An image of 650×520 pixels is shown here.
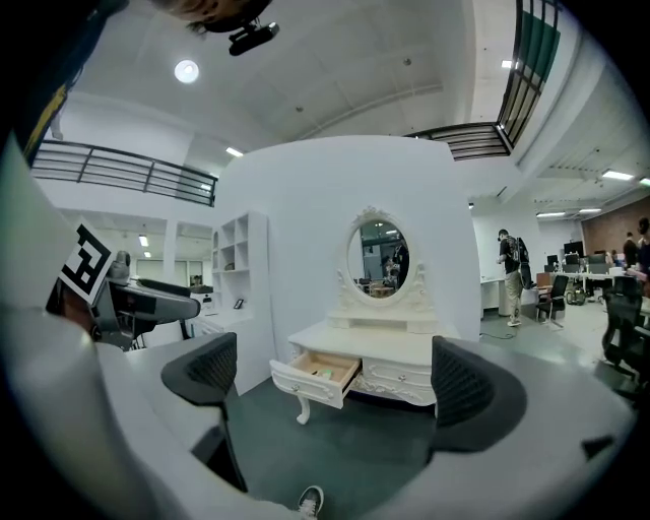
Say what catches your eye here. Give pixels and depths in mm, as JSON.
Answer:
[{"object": "drawer", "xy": [305, 383], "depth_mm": 548}]

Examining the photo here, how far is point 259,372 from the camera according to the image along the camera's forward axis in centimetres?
146.1

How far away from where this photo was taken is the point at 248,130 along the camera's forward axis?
4.115 m

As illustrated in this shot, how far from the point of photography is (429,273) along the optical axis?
919 millimetres

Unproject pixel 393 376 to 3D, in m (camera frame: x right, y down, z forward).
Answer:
(0.313, 0.557, 0.603)

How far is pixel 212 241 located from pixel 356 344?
246.3 centimetres

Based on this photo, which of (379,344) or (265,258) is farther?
(265,258)

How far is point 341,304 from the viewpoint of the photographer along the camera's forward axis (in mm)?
1206

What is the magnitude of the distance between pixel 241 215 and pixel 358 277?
60.41 inches

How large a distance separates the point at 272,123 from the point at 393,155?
5889mm

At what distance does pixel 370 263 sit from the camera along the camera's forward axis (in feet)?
3.788

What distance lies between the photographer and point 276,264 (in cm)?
170.0

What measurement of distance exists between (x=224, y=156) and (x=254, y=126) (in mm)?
1555

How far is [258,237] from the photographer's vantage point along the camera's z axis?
5.566 feet

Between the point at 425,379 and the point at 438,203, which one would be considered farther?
the point at 438,203

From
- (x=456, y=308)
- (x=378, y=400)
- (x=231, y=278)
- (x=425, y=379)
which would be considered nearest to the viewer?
(x=425, y=379)

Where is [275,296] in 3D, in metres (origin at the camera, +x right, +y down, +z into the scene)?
(-0.604, 0.413, 1.700)

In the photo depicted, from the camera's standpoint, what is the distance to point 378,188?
112.3 cm
